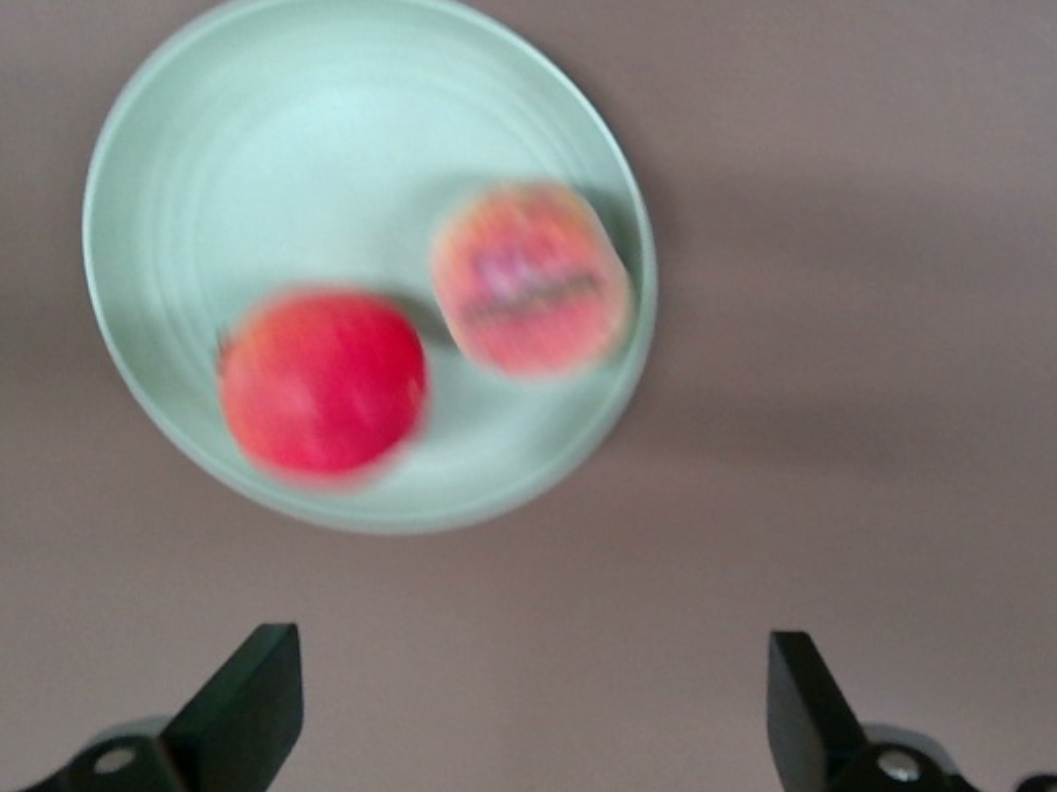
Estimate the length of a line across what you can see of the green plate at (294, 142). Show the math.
Actual span ≈ 22.9 cm
Edge pixels: (178, 447), (557, 68)
Apparent span = √((557 - 178)² + (447 - 68)²) = 536 px
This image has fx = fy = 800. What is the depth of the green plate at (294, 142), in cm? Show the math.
Depth = focal length · actual span / apparent span = 800 · 22.9 / 536 = 34.2 cm
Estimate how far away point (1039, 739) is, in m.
0.448
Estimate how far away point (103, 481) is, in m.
0.376
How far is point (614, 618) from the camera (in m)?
0.412
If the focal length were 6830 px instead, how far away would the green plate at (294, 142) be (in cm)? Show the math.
Depth = focal length · actual span / apparent span = 6830 · 22.9 / 536 = 291.8 cm
